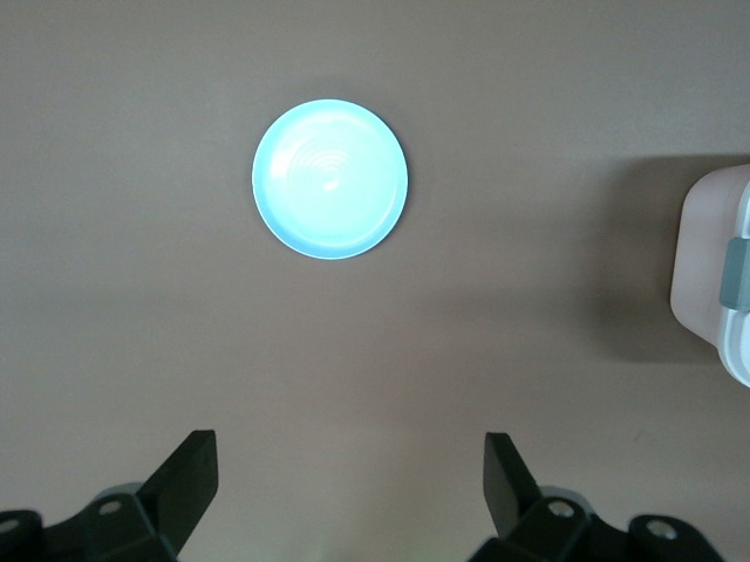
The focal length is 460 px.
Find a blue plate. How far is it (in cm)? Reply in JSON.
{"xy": [329, 166], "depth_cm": 54.4}
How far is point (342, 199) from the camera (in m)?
0.552
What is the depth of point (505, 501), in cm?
12.6
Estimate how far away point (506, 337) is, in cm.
58.6
